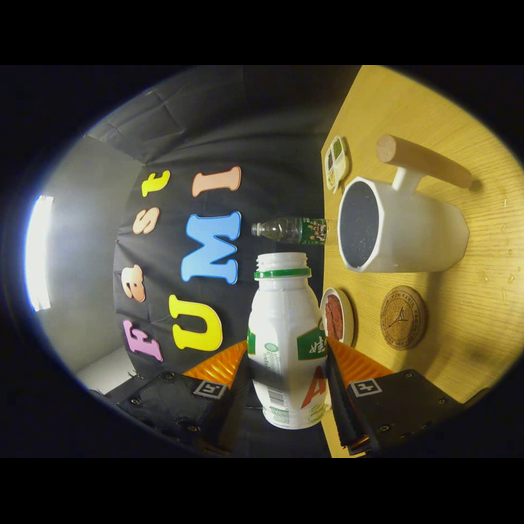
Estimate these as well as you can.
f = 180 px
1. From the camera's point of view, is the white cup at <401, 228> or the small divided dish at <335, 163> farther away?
small divided dish
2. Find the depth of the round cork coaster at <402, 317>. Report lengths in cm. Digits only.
13.9
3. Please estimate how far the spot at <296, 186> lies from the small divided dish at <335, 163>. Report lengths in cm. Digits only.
42.6
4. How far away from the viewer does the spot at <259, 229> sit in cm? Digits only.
35.7
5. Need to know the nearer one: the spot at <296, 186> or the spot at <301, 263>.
spot at <301, 263>
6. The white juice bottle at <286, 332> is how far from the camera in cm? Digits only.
9.4
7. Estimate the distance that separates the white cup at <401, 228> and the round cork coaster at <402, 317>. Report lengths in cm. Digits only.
14.1
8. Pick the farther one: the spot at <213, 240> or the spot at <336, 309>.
spot at <213, 240>
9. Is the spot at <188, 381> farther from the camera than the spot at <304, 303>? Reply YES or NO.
NO
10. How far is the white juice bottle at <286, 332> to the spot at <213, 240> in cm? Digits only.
78.1
